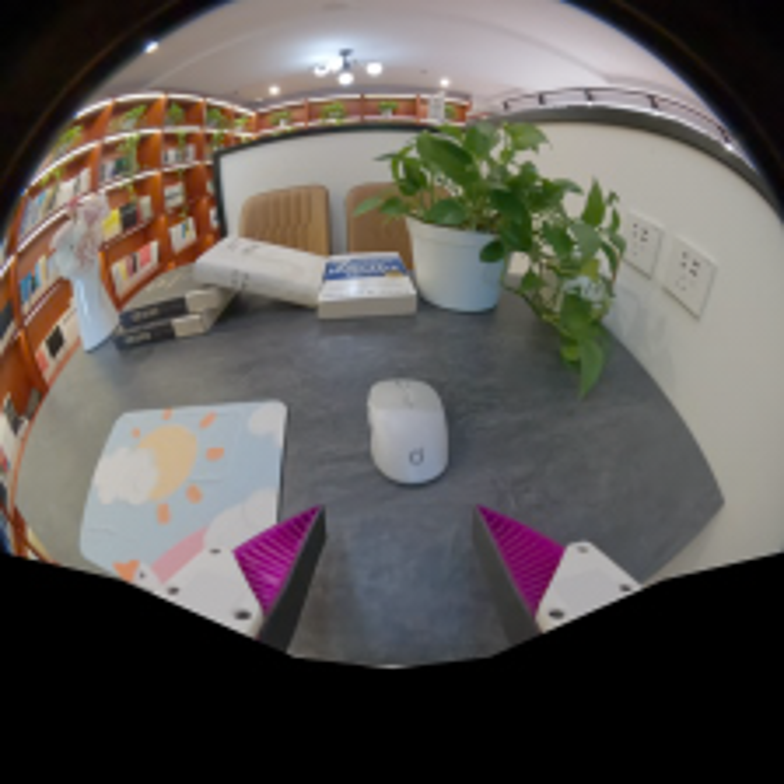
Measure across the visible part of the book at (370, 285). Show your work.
Real size ≈ 13.3 cm
Edges: (323, 285), (411, 285)
Size in pixels = 411 - 323 = 88 px
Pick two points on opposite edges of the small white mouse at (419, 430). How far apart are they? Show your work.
Real size ≈ 5.7 cm
Edges: (372, 430), (446, 430)
Size in pixels = 446 - 372 = 74 px
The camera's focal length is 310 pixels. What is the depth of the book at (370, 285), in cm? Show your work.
Distance from the camera = focal length × real size / size in pixels = 310 × 13.3 / 88 = 46.9 cm
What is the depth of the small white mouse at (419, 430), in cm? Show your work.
Distance from the camera = focal length × real size / size in pixels = 310 × 5.7 / 74 = 23.9 cm
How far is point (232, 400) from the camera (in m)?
0.300
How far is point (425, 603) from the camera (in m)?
0.162
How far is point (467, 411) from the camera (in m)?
0.294
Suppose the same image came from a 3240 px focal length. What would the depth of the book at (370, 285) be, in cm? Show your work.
Distance from the camera = focal length × real size / size in pixels = 3240 × 13.3 / 88 = 489.7 cm
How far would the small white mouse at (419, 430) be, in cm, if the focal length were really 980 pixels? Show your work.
Distance from the camera = focal length × real size / size in pixels = 980 × 5.7 / 74 = 75.5 cm
